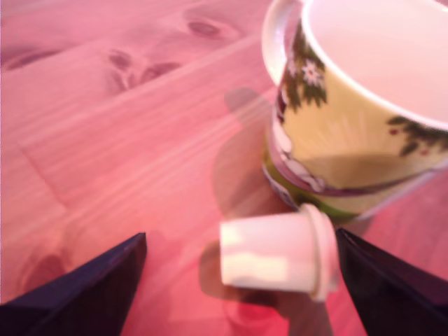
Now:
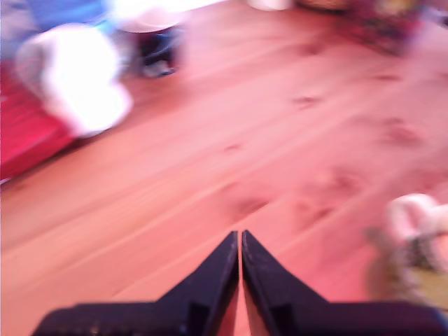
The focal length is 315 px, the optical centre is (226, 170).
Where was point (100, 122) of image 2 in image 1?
out of view
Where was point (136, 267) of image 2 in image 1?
out of view
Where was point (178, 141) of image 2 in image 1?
out of view
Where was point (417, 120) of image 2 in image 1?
out of view
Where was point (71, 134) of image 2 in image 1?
out of view
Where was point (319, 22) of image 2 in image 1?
out of view
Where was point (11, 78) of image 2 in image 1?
out of view
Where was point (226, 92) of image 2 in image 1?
out of view
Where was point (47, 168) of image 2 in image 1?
out of view
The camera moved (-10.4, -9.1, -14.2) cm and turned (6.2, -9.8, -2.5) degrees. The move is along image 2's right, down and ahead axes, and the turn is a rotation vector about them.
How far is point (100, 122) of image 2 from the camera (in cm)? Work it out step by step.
Match in image 1: out of view, so can't triangulate
Depth by eye ≈ 38.7 cm
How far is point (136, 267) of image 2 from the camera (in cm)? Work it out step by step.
Match in image 1: out of view, so can't triangulate
Depth by eye ≈ 30.2 cm
